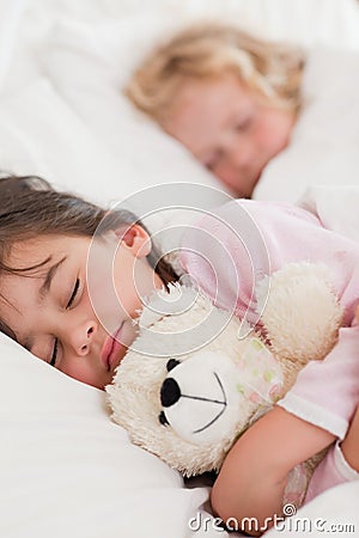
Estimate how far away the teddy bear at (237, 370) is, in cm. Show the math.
Edge pixels: (314, 266), (142, 448)
Physical span ~ 19.7 cm
Apparent span = sqrt((314 - 142)**2 + (448 - 266)**2) = 250 px
Focal length ~ 1500 px
Depth = focal length * physical span / apparent span = 1500 * 19.7 / 250 = 118.2 cm
